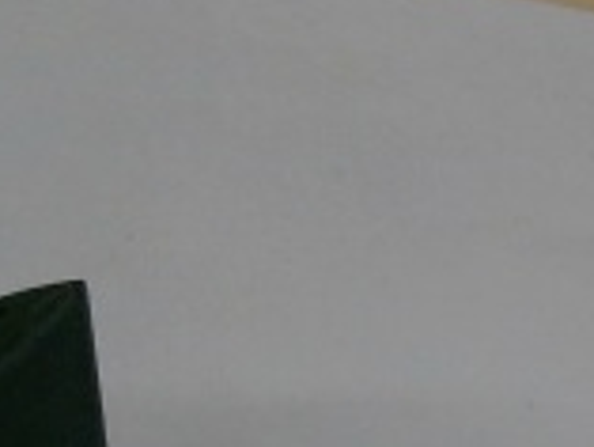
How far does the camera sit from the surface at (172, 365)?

23.3 cm

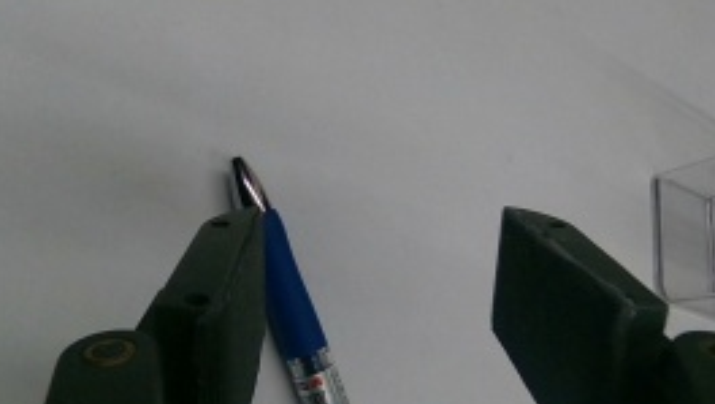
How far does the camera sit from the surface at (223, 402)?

7.6 cm

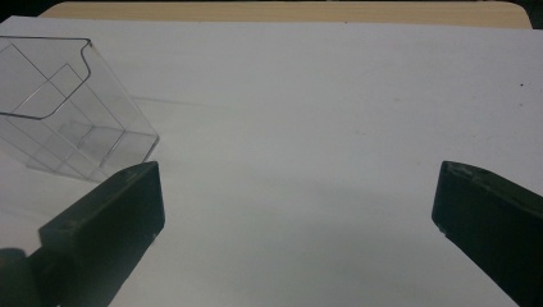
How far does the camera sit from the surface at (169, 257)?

19.4 cm

